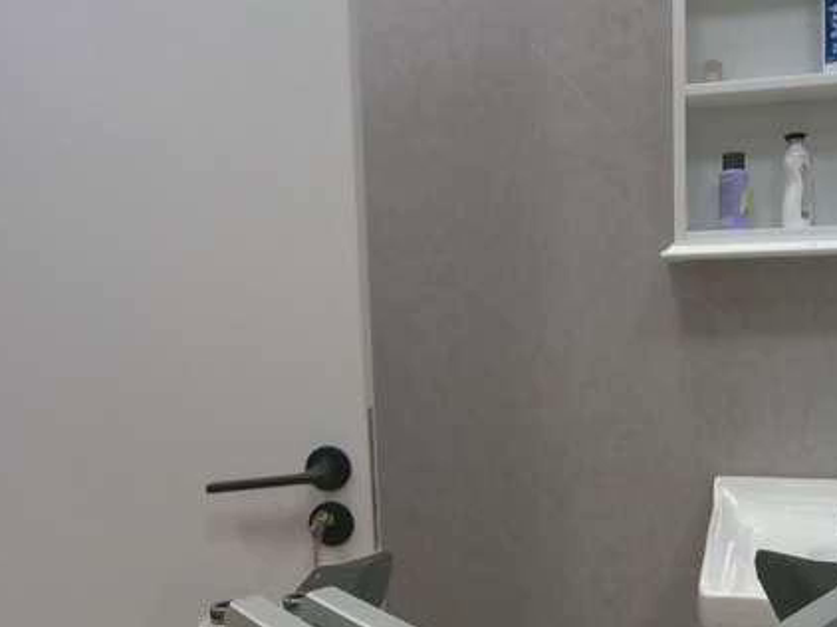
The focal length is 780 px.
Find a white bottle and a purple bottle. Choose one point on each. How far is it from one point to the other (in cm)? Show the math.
White bottle: at (798, 167), depth ≈ 100.4 cm
Purple bottle: at (736, 209), depth ≈ 102.6 cm
Difference across the image ≈ 8.9 cm
Depth difference = 102.6 - 100.4 = 2.2 cm
Total distance = √(difference across the image² + depth difference²) = √(8.9² + 2.2²) = 9.2 cm
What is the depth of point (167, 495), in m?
0.757
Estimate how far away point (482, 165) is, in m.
1.165
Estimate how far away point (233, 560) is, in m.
0.759
